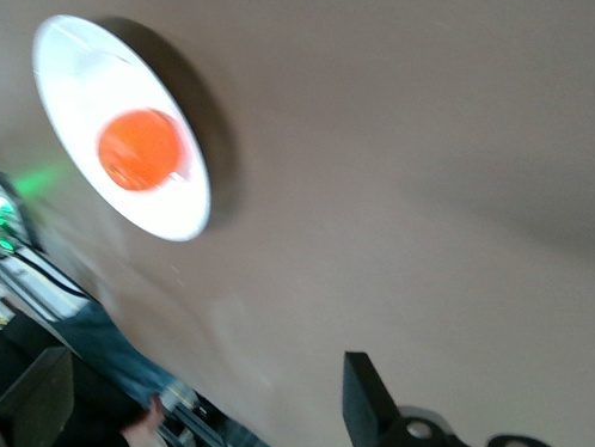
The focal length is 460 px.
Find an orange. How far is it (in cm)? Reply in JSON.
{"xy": [140, 149], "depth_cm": 37.9}
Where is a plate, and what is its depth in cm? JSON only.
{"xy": [85, 72], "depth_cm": 42.4}
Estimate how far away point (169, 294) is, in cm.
63.3
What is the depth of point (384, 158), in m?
0.284
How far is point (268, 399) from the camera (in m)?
0.608
